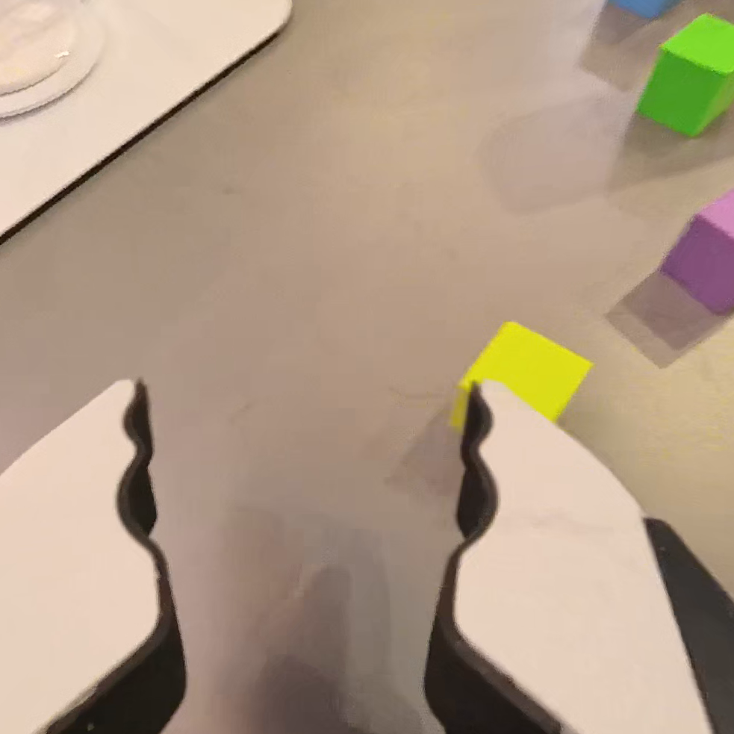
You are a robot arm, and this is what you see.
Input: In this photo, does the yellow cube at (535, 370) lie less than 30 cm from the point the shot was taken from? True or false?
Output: True.
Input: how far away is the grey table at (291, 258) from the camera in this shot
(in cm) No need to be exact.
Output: 22 cm or so.
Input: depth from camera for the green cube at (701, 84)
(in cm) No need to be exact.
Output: Around 24 cm.
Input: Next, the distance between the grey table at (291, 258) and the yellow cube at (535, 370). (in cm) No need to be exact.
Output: Roughly 10 cm.
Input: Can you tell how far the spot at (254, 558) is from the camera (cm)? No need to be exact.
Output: Roughly 16 cm from the viewpoint.
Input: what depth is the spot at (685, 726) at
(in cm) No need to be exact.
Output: Roughly 6 cm.
